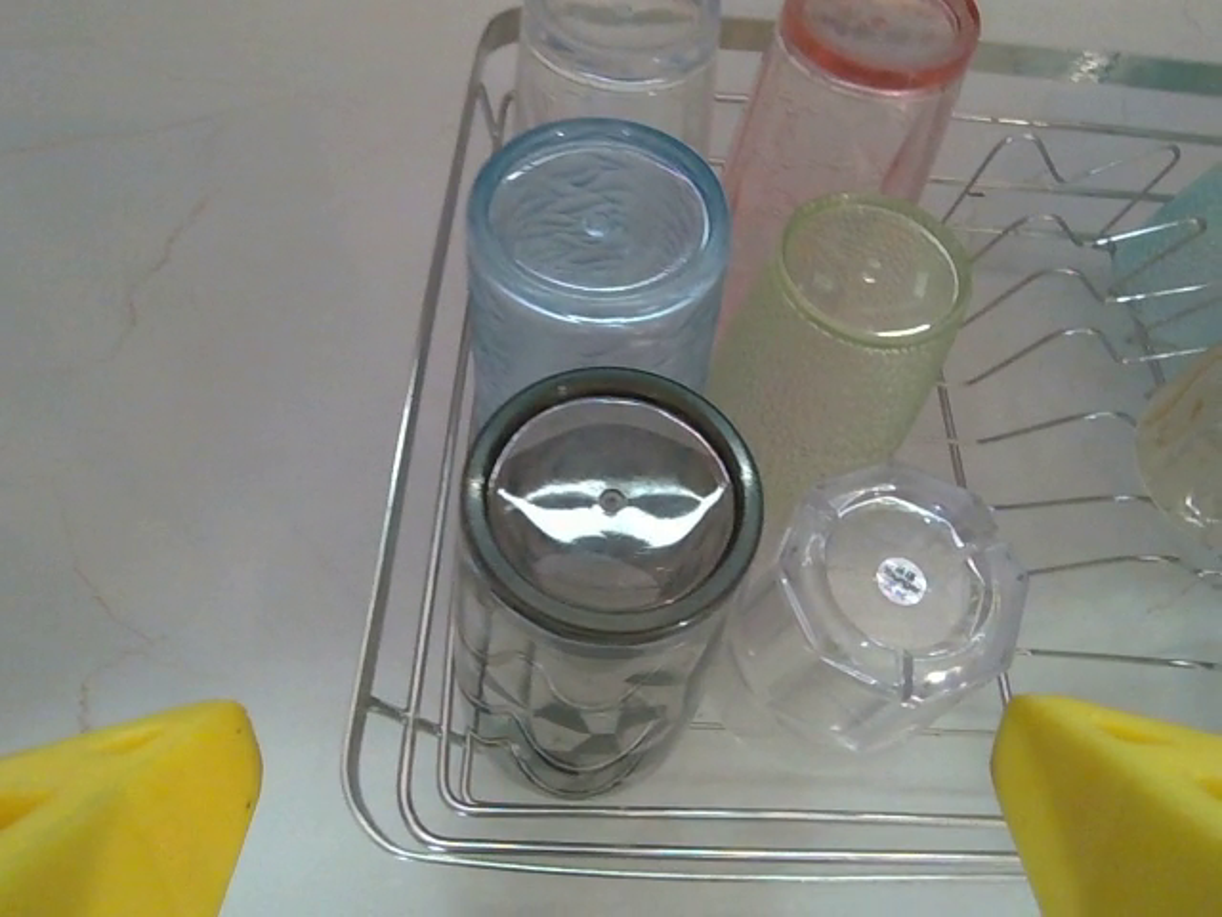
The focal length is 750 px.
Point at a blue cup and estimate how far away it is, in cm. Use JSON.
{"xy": [598, 230], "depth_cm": 18.2}
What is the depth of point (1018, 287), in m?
0.393
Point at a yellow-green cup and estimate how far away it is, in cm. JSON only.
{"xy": [869, 287], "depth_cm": 21.0}
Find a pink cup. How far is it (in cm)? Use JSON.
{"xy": [869, 37], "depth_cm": 22.1}
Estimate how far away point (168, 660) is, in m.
0.280
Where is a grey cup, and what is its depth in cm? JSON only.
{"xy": [610, 516], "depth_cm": 14.9}
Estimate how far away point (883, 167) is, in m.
0.236
